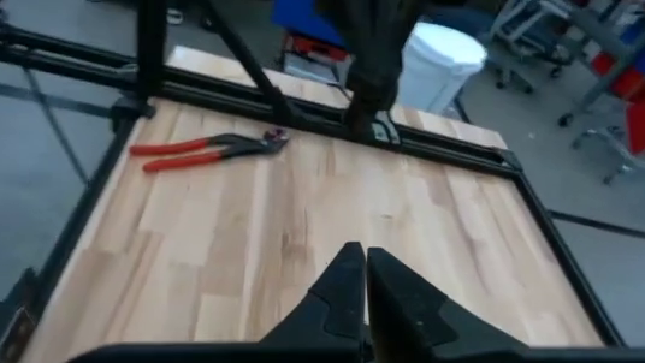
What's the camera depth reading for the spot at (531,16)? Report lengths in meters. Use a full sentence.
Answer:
Measured from the camera, the spot at (531,16) is 3.14m away.
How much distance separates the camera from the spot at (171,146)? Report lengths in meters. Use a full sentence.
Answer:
The picture puts the spot at (171,146) at a depth of 0.56m.
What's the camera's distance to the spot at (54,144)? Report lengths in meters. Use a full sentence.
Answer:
The distance between the camera and the spot at (54,144) comes out to 1.45m.
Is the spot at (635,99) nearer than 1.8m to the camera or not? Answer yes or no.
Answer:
no
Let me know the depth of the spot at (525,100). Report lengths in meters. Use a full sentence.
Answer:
The distance between the camera and the spot at (525,100) comes out to 3.33m.
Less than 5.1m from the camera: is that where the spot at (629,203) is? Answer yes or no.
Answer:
yes
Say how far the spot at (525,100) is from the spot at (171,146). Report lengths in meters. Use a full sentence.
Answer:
The actual distance between the spot at (525,100) and the spot at (171,146) is close to 3.46m.
